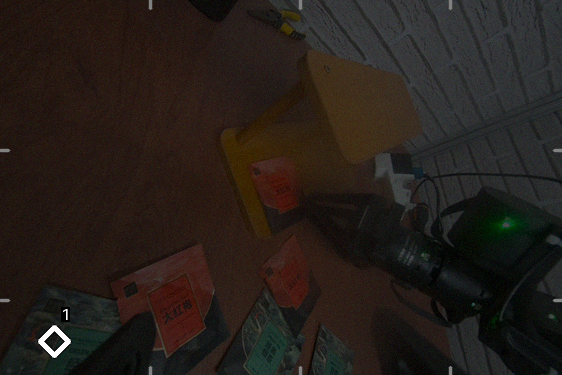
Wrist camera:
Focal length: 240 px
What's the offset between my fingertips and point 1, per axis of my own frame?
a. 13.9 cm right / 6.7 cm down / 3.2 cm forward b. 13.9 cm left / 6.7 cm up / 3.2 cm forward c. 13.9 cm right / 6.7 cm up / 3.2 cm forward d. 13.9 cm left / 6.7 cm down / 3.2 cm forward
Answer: d
